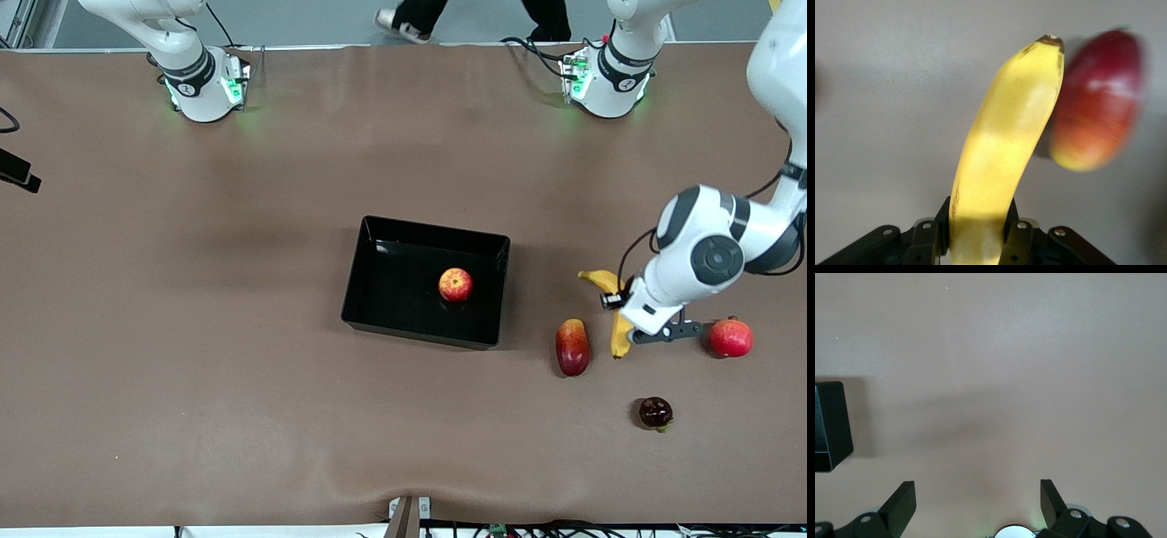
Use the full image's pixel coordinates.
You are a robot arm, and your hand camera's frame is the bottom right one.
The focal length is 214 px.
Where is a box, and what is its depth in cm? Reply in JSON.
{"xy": [832, 422], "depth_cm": 55.3}
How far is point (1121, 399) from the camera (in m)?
0.598
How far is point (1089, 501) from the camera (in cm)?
67.8
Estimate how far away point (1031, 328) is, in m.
0.563
